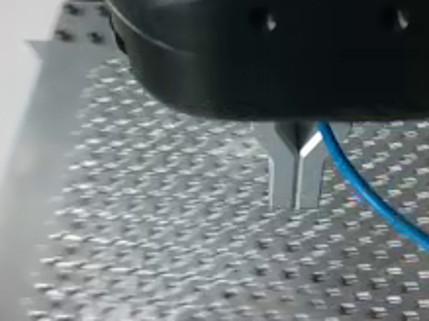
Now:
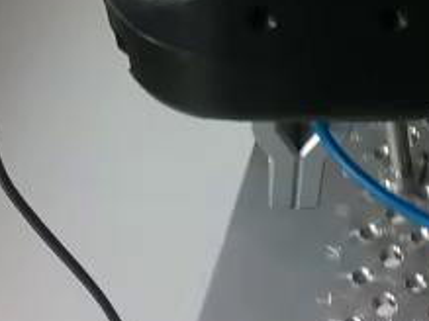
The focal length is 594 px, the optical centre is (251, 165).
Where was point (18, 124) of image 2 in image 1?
out of view
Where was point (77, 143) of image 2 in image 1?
out of view
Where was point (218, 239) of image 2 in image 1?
out of view
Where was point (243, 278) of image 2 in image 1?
out of view
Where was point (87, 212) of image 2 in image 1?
out of view
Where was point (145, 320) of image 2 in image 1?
out of view
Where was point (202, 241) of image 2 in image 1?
out of view
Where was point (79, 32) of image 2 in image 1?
out of view
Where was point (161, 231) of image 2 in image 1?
out of view
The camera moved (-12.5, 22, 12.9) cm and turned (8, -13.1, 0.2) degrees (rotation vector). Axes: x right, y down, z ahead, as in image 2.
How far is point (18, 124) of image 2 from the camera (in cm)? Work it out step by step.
Match in image 1: out of view, so can't triangulate
Estimated depth ≈ 35.4 cm
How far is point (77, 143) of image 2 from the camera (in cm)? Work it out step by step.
Match in image 1: out of view, so can't triangulate
Estimated depth ≈ 32.8 cm
